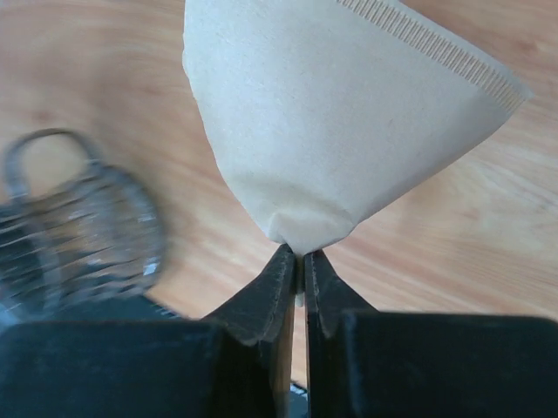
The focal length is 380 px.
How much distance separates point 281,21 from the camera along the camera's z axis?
112 mm

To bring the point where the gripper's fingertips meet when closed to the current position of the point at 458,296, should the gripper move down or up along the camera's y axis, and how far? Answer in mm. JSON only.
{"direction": "down", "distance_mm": 36}

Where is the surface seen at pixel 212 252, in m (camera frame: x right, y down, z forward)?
(-0.051, 0.034, 0.295)

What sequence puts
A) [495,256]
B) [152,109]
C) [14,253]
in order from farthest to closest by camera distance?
1. [152,109]
2. [14,253]
3. [495,256]

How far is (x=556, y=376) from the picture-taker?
29 millimetres

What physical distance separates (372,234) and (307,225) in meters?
0.119

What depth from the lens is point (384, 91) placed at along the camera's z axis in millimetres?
108

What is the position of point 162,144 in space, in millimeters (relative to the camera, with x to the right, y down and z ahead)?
(-89, -50, 294)

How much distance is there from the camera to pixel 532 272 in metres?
0.199

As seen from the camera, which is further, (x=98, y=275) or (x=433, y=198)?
(x=98, y=275)

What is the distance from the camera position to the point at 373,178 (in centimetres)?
11.5

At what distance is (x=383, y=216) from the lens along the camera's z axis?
0.230m

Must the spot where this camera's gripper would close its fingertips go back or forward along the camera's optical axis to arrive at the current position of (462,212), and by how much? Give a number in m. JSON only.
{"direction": "forward", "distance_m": 0.060}

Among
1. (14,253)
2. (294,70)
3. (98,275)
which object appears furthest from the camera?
(98,275)

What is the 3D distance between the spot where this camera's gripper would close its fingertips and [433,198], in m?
0.112

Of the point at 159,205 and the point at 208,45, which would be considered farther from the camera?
the point at 159,205

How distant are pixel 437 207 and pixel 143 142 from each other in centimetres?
22.4

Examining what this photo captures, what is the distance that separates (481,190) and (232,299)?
0.170 m

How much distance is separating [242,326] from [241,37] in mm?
89

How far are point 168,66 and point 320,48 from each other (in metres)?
0.197

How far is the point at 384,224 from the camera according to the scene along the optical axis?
23.1 centimetres

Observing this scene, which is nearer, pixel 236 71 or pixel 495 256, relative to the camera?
pixel 236 71

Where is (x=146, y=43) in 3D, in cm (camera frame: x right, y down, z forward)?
(-9.8, -12.2, 28.0)

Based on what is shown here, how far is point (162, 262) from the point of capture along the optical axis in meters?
0.302

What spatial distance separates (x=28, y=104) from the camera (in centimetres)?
35.1

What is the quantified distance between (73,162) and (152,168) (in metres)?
0.091

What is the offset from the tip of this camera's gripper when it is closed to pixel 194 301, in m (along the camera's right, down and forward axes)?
(-0.072, 0.060, 0.164)
